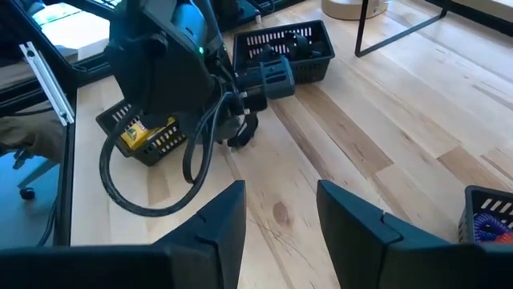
Operator: Tapping the small black basket located at column 489, row 201 on its left edge sends it which way, toward the centre or away from the centre of the image?
A) away from the centre
B) toward the centre
Robot: A
Operator: If you cut the photo in half but wanted to keep the part of the small black basket located at column 489, row 201, which half would you keep, right or left?
A) right
B) left
Robot: A
Operator: From the camera's view, which way would the purple coil located at column 489, row 227 have to be slid to move it toward the gripper, right or left?
A) right
B) left
Robot: B
